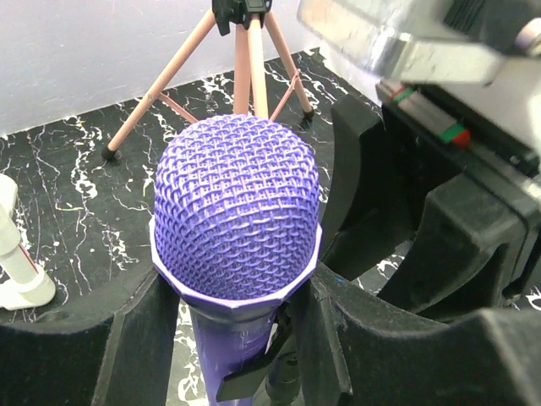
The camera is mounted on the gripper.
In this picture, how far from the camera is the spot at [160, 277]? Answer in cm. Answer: 10.4 centimeters
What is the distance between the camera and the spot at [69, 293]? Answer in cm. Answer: 40.5 centimeters
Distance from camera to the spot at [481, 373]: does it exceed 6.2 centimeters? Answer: no
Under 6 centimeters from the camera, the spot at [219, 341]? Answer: no
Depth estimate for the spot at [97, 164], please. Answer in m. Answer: 0.541 meters
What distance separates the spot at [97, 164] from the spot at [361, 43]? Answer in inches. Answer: 21.4 inches
